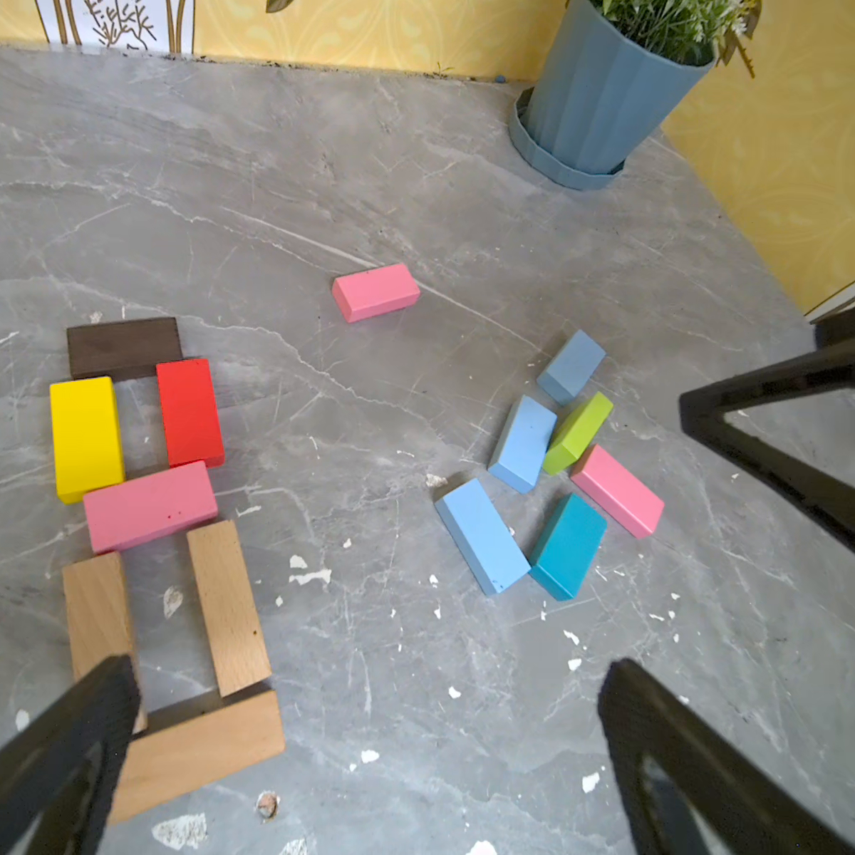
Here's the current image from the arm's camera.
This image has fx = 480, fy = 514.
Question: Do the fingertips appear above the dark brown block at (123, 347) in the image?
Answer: No

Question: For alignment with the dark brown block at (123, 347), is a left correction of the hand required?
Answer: Yes

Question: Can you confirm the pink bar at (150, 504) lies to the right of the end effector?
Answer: No

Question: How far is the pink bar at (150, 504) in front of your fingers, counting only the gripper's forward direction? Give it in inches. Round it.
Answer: 5 in

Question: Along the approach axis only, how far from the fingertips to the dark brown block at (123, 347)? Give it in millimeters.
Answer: 201 mm

